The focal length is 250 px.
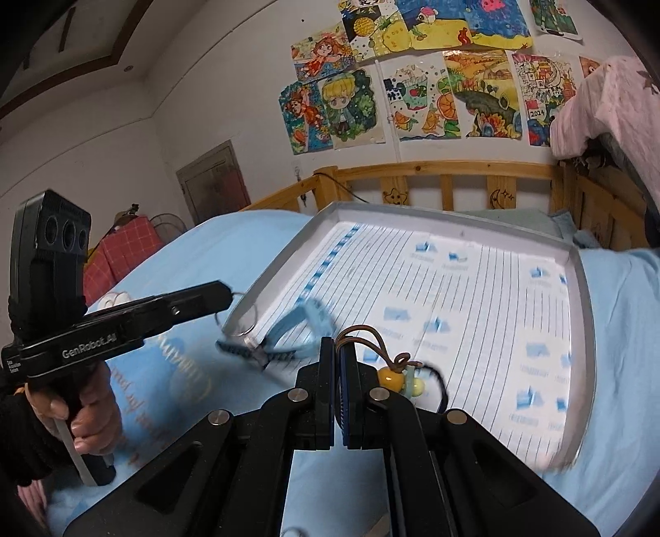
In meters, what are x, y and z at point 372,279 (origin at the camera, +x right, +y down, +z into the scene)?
(0.044, 0.000, 0.281)

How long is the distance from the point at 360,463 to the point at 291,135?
1316 millimetres

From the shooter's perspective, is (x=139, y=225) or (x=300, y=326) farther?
(x=139, y=225)

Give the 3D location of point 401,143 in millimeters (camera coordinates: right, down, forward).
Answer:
(278, -552, 902)

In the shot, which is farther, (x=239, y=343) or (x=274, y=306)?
(x=274, y=306)

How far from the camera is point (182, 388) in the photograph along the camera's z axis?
23.6 centimetres

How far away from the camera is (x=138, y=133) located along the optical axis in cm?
154.4

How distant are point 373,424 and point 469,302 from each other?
0.197 meters

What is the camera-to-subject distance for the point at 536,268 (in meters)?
0.222

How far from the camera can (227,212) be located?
5.701 feet

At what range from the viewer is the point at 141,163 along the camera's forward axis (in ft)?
5.455

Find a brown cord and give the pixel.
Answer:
[363,335]

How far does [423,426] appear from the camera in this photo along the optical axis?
2.71 inches

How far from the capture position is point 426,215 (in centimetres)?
30.3

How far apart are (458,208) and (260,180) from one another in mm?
1104

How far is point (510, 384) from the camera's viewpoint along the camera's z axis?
0.159 m

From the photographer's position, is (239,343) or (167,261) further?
(167,261)

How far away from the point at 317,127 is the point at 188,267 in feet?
3.177
